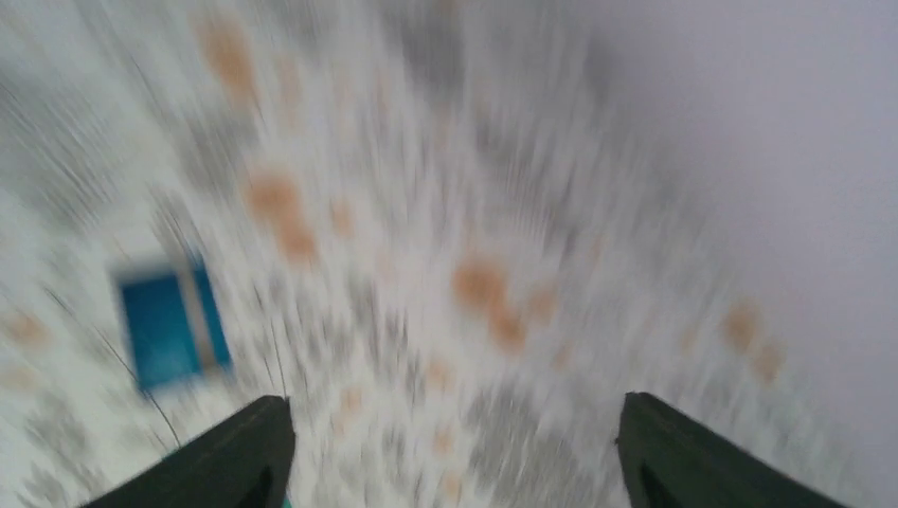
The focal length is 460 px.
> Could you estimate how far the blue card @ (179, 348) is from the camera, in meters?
0.296 meters
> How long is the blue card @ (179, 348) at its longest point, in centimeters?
7.6 centimeters
